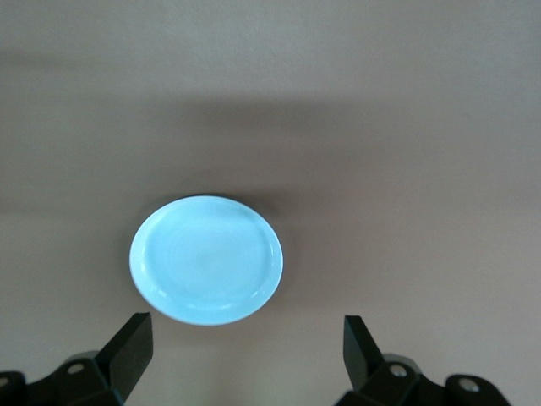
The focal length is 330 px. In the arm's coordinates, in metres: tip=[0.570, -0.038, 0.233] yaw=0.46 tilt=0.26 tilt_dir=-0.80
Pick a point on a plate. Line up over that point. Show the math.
Plate: pixel (207, 260)
Where the gripper would land: (244, 183)
Gap right in the image ≈ -0.052 m
Gap up in the image ≈ -0.102 m
Image right, in the arm's axes = (cos(yaw), sin(yaw)) = (cos(0.46), sin(0.46)) = (0.896, 0.444)
Image up, in the arm's axes = (-sin(yaw), cos(yaw)) = (-0.444, 0.896)
Move = gap right · image right + gap up · image up = -0.052 · (0.896, 0.444) + (-0.102) · (-0.444, 0.896) = (-0.001, -0.114) m
Target = tip + move = (0.570, -0.038) + (-0.001, -0.114) = (0.569, -0.152) m
Distance to move = √((-0.001)² + (-0.114)²) = 0.114 m
Already lined up (within 0.02 m)? 0.114 ≥ 0.02, so no
